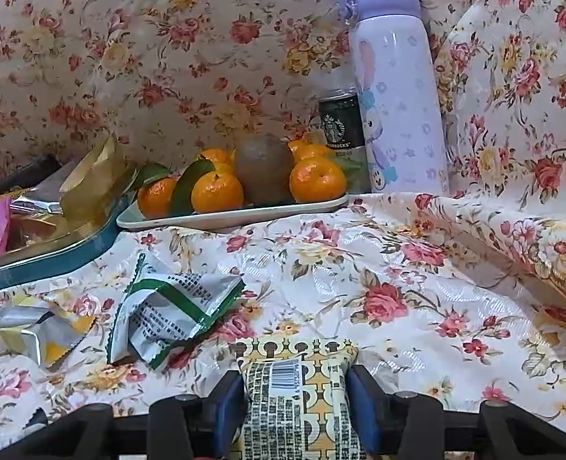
From the viewpoint of this photo, the silver-yellow packet at <34, 332> is 20.0 cm away.
The yellow patterned snack packet at <301, 404> appears at a camera distance of 12.1 cm.
Depth comparison of the green-and-white packet at <167, 315> and point <516, 142>: the farther is point <516, 142>.
The camera depth at point <308, 273> is 23.0 cm.
The range from the camera to point <267, 426> is 11.7 cm.
The camera sees point <230, 119> at a depth of 41.3 cm.
The range from the camera to point <220, 211> is 31.0 cm.
